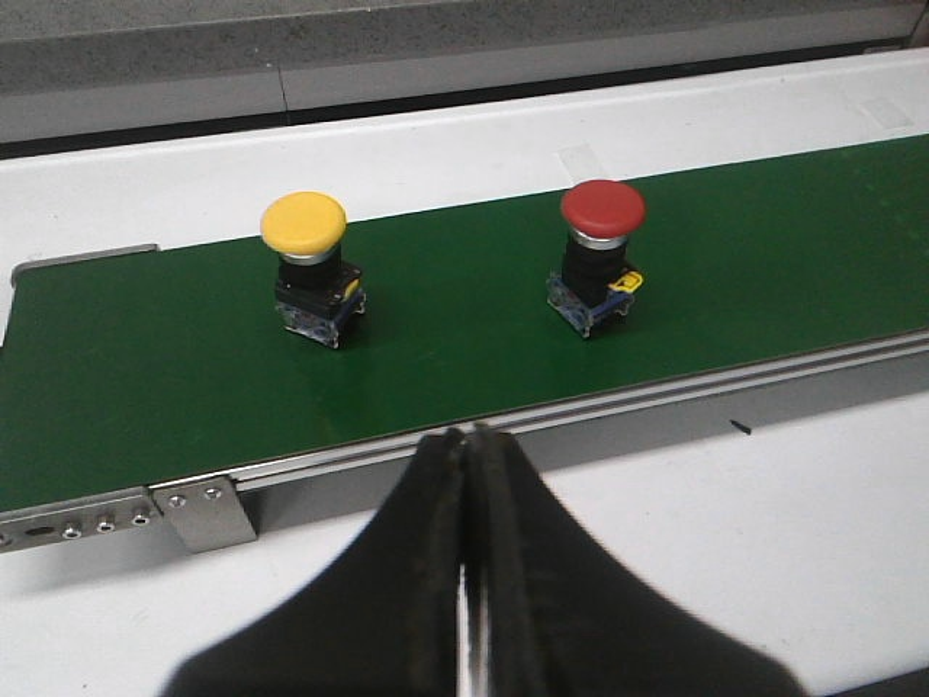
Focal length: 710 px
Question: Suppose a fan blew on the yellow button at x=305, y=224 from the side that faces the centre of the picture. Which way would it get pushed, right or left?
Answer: Left

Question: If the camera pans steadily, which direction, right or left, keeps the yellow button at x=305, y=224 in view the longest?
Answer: Left

